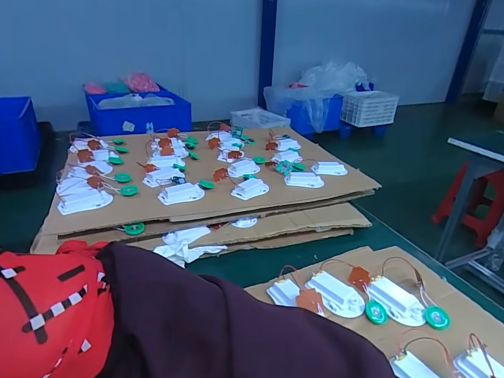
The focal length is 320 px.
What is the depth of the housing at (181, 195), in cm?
57.0
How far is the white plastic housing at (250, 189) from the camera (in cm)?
60.4
